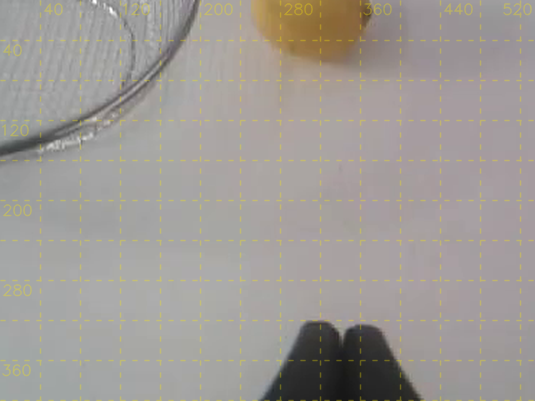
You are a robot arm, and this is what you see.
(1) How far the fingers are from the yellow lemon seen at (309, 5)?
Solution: 290 mm.
